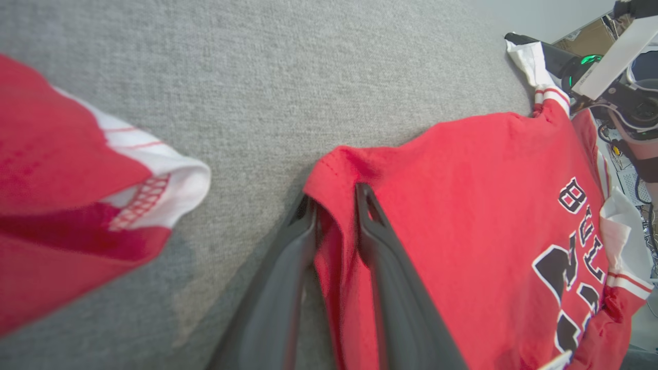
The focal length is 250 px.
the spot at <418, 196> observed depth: 5 in
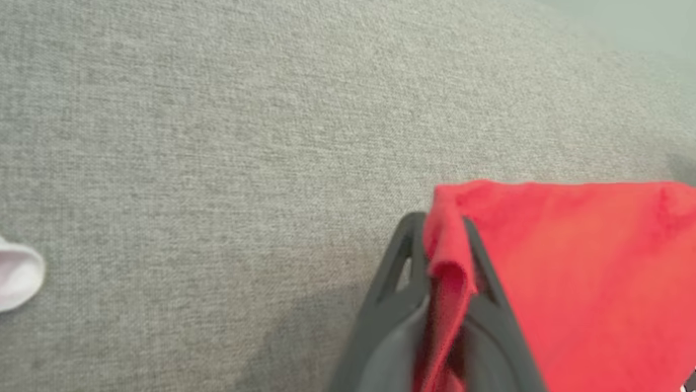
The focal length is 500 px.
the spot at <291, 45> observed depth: 8 in
